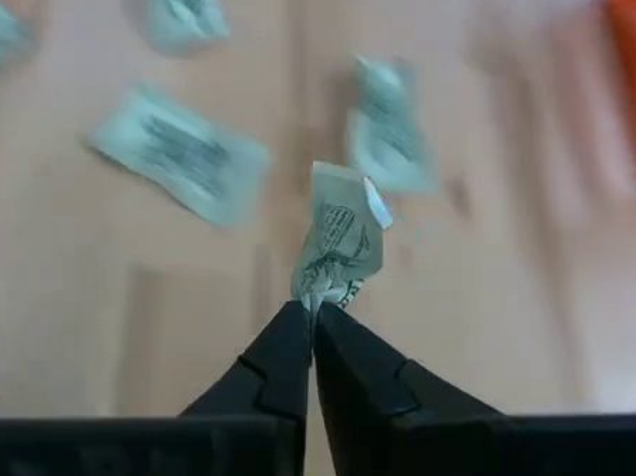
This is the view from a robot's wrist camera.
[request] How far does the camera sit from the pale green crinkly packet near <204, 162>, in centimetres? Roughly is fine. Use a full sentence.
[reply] Looking through the camera, the pale green crinkly packet near <204, 162> is about 17 centimetres away.
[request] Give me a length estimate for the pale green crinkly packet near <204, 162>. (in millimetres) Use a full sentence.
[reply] From one end to the other, the pale green crinkly packet near <204, 162> is roughly 59 millimetres.
